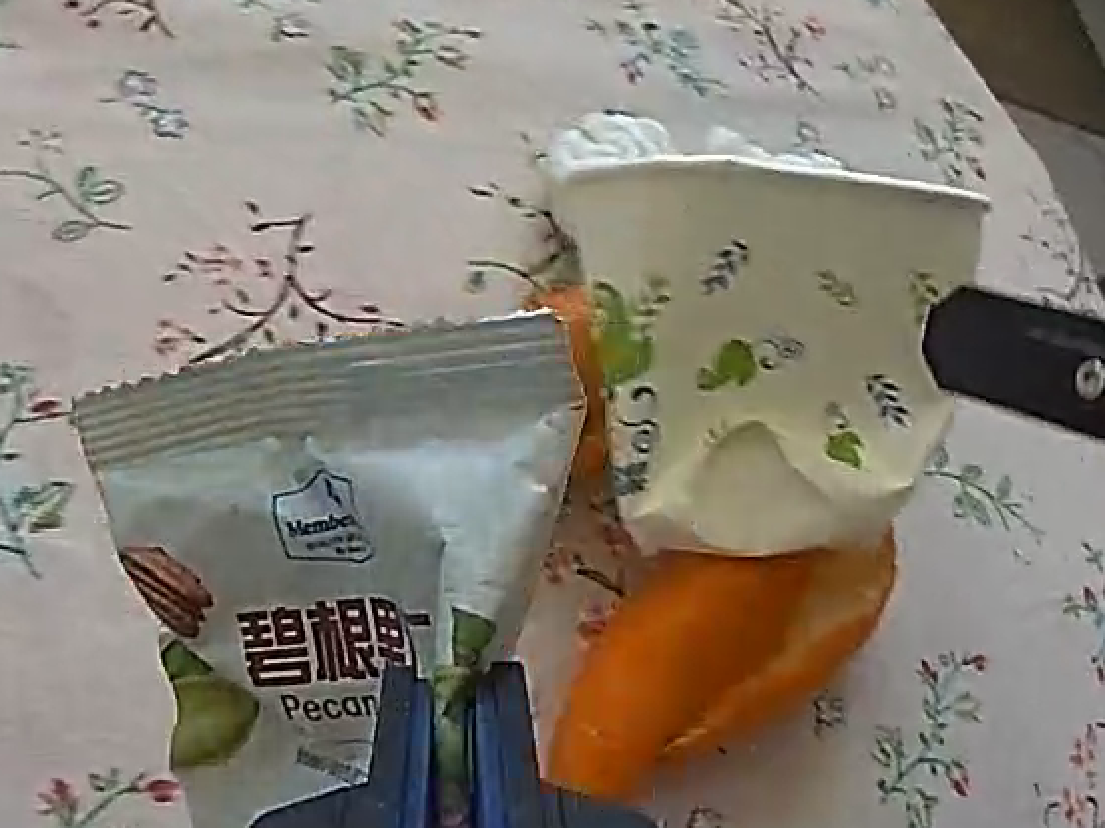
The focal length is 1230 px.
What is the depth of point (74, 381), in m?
0.24
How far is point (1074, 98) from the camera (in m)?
0.95
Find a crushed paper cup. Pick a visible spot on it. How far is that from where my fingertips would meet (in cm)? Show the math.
Where the fingertips would meet: pixel (452, 728), depth ≈ 13.1 cm
Crushed paper cup: pixel (757, 299), depth ≈ 24.0 cm
Forward = object depth - fingertip depth = 24.0 - 13.1 = 10.9 cm
Right of the fingertips ≈ 6.1 cm
Down from the fingertips ≈ -5.7 cm
Total distance = √(forward² + right² + down²) = √(10.9² + 6.1² + (-5.7)²) = 13.7 cm
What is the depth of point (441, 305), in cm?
28.5
